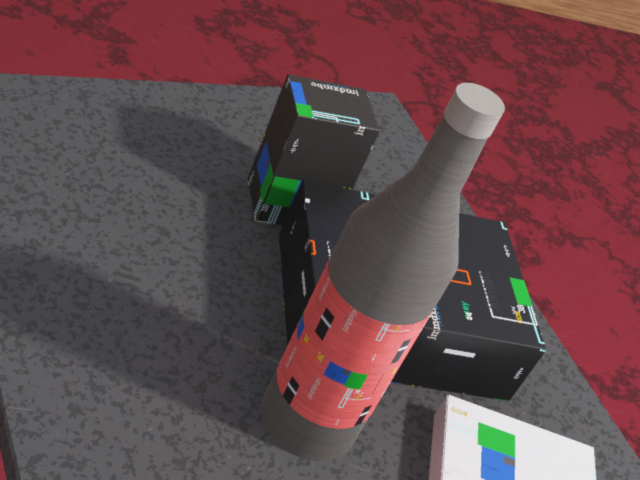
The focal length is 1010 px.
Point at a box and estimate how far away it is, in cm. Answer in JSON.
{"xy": [310, 143], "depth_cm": 85.2}
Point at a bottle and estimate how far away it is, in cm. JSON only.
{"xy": [377, 290], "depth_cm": 62.3}
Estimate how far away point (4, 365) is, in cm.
70.2
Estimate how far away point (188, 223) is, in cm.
87.3
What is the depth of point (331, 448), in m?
0.73
